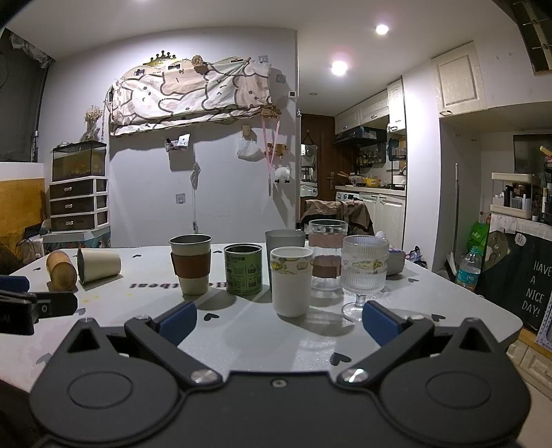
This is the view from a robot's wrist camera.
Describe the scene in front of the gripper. A white table with small dark marks holds a group of cups and glasses, with a couple more cups lying on their sides at the left. Behind it is a pale wall with a patterned cloth hung high up, and a small set of drawers stands to the left. A kitchen area with white cabinets can be seen through an opening at the back.
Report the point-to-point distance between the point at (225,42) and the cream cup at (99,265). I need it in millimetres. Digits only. 1429
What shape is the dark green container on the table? A short, open-topped cylinder
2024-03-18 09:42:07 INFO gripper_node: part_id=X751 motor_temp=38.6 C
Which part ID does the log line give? X751
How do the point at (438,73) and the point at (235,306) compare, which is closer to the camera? point at (235,306)
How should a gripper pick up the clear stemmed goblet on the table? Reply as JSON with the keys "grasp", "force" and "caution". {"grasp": "close around the sides of the bowl and keep it upright", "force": "gentle", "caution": "it may be breakable, and other cups stand close by"}
